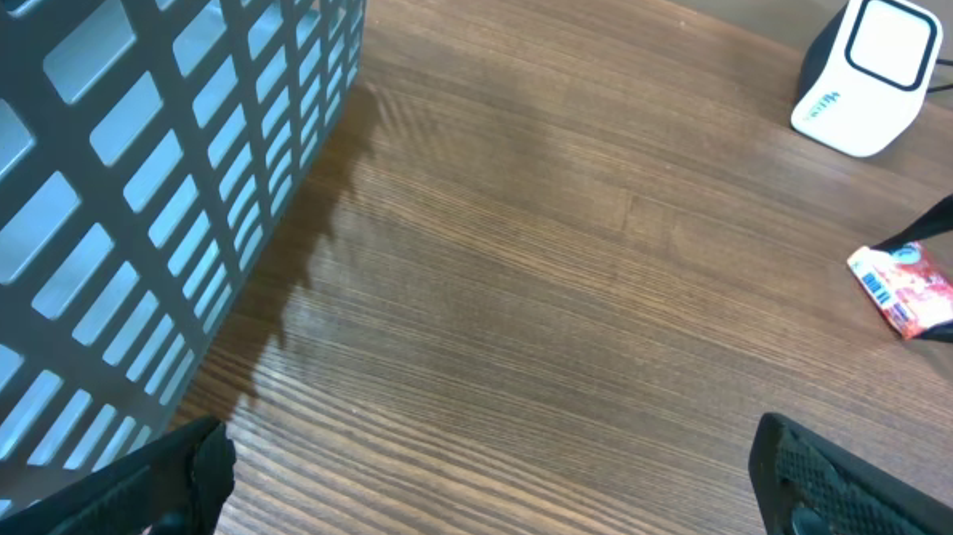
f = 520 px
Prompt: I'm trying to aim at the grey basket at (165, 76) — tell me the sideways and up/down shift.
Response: Slide 89 millimeters left and 55 millimeters up.

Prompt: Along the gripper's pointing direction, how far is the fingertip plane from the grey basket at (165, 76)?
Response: 78 millimeters from the fingertips.

